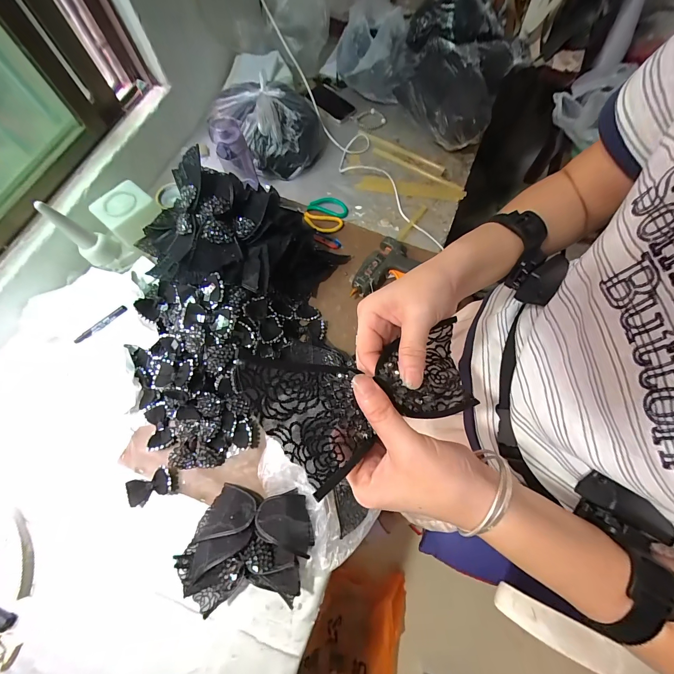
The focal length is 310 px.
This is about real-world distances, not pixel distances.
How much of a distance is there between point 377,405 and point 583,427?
17.4 cm

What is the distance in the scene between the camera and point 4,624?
53.0cm

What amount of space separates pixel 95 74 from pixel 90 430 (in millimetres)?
798

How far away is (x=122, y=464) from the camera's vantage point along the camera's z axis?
618 mm

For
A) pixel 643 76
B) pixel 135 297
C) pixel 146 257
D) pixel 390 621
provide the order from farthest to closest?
pixel 390 621 → pixel 146 257 → pixel 135 297 → pixel 643 76

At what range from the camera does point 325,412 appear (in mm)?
228

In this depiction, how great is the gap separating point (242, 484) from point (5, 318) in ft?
1.986

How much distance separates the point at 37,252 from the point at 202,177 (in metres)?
0.412

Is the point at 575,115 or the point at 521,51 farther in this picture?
the point at 575,115

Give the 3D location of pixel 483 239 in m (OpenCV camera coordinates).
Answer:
(0.141, -0.094, 0.303)

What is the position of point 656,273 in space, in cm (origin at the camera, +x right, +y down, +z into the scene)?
(20.3, -4.0, 20.0)

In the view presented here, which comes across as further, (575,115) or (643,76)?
(575,115)

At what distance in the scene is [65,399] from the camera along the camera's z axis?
0.667 m

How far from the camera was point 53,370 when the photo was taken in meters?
0.669

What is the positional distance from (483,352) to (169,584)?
0.647 metres

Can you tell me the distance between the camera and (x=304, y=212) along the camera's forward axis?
81.1 cm

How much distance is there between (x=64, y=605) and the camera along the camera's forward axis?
1.791 feet

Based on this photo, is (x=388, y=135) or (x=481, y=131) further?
(x=388, y=135)

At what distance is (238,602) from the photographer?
53.6 cm

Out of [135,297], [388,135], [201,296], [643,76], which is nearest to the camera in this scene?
[643,76]

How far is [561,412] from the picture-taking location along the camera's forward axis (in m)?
0.271

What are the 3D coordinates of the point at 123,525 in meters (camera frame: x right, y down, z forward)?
(-0.395, 0.349, 0.582)

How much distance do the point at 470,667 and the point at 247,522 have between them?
43.58 inches
